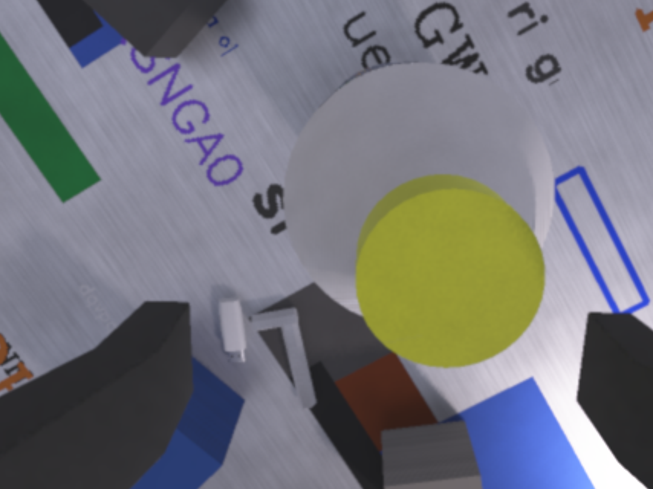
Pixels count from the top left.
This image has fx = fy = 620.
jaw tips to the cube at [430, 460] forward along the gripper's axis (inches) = 5.3
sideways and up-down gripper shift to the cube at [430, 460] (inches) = right by 1.2, down by 4.9
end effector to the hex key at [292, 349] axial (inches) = 6.2
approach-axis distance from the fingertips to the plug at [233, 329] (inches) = 6.3
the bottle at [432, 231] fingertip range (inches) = 1.6
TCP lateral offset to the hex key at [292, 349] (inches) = left by 1.4
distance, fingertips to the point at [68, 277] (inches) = 8.9
